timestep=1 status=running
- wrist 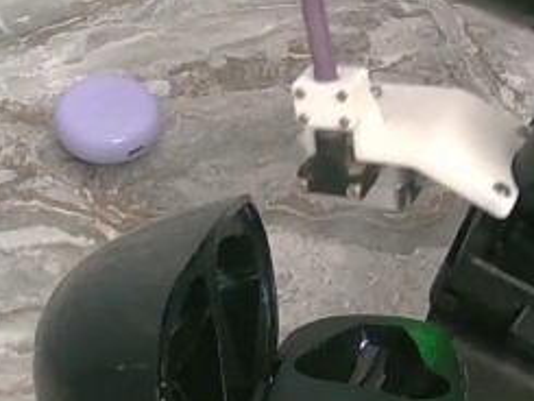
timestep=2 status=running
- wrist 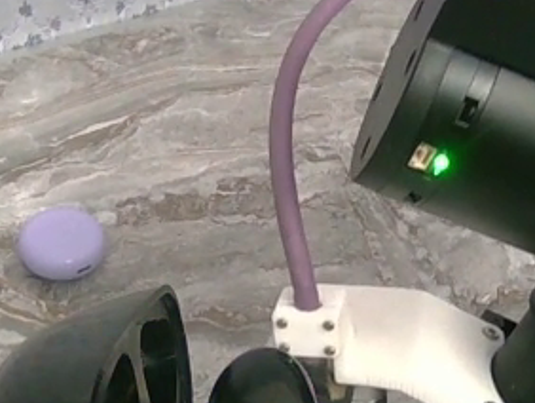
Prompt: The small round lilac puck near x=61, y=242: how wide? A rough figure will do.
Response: I'd estimate 0.05 m.

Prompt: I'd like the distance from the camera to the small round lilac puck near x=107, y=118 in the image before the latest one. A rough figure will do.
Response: Its depth is about 0.40 m.

